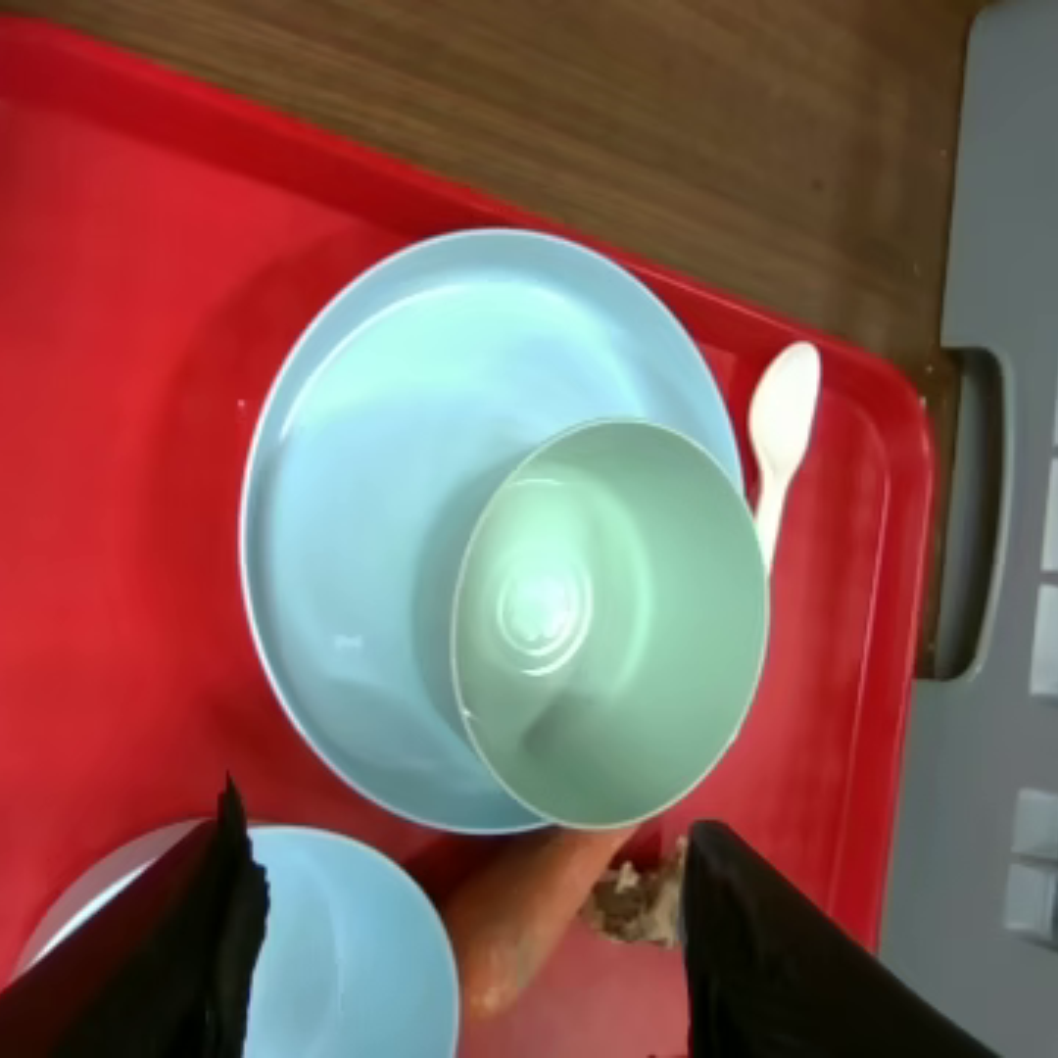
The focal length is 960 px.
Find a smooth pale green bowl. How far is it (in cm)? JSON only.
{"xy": [609, 615], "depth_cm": 33.4}
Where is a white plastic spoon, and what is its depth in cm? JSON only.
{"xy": [794, 377], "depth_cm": 36.4}
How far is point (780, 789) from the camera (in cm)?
38.6
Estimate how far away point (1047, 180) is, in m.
0.398
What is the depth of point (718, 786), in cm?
36.9
